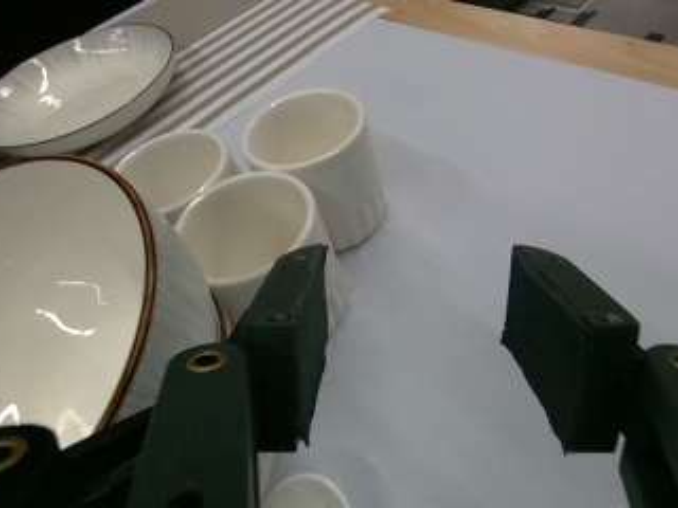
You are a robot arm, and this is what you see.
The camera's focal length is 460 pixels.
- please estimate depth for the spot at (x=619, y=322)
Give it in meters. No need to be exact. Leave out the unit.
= 0.07
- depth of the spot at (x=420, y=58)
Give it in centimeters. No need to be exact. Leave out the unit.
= 37
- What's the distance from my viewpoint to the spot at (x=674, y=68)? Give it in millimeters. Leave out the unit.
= 316
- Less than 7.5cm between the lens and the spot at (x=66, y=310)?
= no
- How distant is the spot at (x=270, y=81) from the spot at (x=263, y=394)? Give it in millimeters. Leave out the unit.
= 368
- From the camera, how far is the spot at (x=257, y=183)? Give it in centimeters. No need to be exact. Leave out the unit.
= 21
